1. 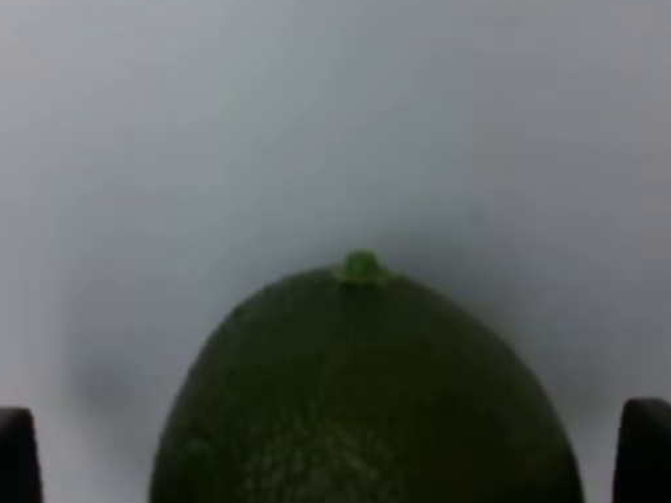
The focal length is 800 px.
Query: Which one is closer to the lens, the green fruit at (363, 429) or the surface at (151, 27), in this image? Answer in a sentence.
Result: When the green fruit at (363, 429) and the surface at (151, 27) are compared by distance to the camera, the closer is the green fruit at (363, 429).
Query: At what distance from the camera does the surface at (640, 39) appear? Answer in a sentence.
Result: Measured from the camera, the surface at (640, 39) is 12.7 centimetres away.
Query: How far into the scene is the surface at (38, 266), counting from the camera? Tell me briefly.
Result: The surface at (38, 266) sits 13.9 centimetres from the camera.
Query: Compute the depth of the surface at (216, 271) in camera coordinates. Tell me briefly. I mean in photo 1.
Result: The depth of the surface at (216, 271) is 14.0 centimetres.
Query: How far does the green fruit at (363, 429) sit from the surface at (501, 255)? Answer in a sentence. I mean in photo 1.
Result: Between the surface at (501, 255) and the green fruit at (363, 429), the distance is 5.9 centimetres.
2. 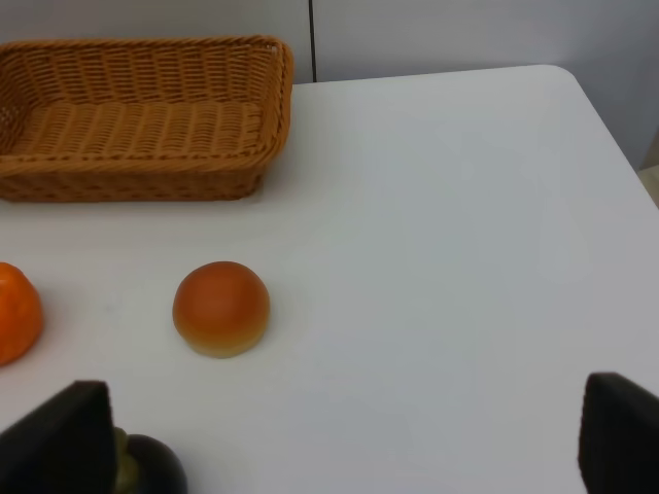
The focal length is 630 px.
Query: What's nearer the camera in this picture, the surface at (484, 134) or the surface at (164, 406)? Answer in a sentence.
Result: Of the surface at (164, 406) and the surface at (484, 134), the one nearer the lens is the surface at (164, 406).
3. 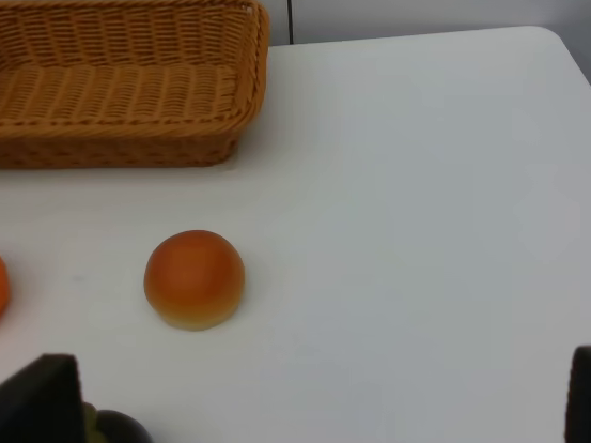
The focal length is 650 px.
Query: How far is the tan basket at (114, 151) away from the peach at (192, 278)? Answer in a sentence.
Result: The segment joining the tan basket at (114, 151) and the peach at (192, 278) has a length of 16.7 centimetres.
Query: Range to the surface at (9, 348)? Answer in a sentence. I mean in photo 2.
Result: From where the picture was taken, the surface at (9, 348) is about 41.4 centimetres away.
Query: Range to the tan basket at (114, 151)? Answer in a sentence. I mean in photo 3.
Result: The estimated depth of the tan basket at (114, 151) from the camera is 52.8 centimetres.
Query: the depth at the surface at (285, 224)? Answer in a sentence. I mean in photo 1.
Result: Relative to the camera, the surface at (285, 224) sits at a depth of 13.7 centimetres.
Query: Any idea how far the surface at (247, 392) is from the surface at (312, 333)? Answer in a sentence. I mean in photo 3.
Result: A string stretched from the surface at (247, 392) to the surface at (312, 333) would measure 5.9 centimetres.
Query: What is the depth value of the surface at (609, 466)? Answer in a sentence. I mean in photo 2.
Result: In camera coordinates, the surface at (609, 466) has a depth of 11.1 centimetres.
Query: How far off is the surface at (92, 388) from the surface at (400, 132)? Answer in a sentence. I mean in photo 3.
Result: The surface at (400, 132) and the surface at (92, 388) are 33.3 centimetres apart.
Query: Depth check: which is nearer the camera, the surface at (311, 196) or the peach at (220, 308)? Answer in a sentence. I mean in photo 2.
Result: Of the surface at (311, 196) and the peach at (220, 308), the camera is closer to the peach at (220, 308).
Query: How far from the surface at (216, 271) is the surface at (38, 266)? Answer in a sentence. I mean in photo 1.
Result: The vector from the surface at (38, 266) to the surface at (216, 271) has a length of 3.1 centimetres.
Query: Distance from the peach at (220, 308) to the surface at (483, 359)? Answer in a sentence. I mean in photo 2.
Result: The direct distance between the surface at (483, 359) and the peach at (220, 308) works out to 18.5 centimetres.
